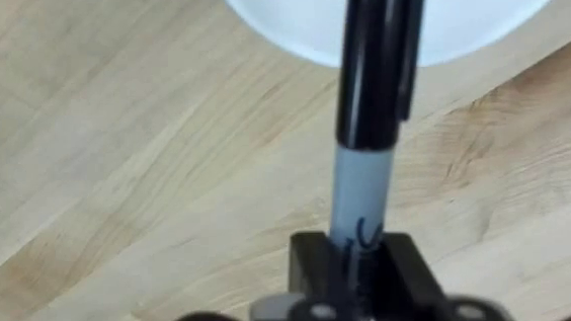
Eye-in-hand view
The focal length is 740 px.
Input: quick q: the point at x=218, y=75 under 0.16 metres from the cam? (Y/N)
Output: N.
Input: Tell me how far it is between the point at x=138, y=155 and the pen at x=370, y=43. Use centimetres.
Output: 24.1
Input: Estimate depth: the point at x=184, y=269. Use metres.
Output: 0.434
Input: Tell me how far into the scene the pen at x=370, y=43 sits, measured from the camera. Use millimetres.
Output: 147
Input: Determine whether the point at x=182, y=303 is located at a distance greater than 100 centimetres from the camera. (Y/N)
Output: N.
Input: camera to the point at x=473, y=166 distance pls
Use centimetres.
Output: 36.5
